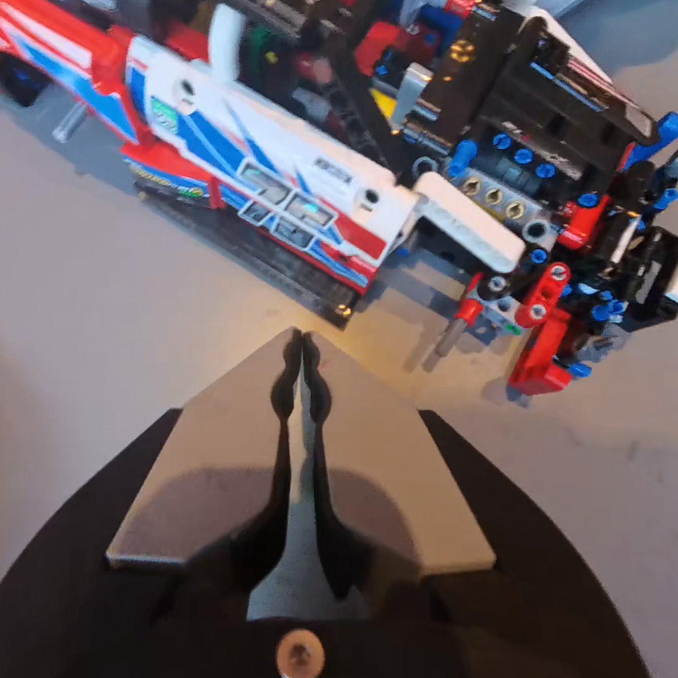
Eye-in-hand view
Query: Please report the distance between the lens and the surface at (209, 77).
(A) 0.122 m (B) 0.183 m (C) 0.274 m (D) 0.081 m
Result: A
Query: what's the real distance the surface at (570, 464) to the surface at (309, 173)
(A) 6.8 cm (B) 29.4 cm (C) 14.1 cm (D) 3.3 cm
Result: C
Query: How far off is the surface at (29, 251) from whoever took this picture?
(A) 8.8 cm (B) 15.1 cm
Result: B
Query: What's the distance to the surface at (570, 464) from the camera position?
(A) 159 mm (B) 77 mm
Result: A
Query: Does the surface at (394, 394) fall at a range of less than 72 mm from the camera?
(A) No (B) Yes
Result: A
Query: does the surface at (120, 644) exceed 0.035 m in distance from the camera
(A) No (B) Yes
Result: B
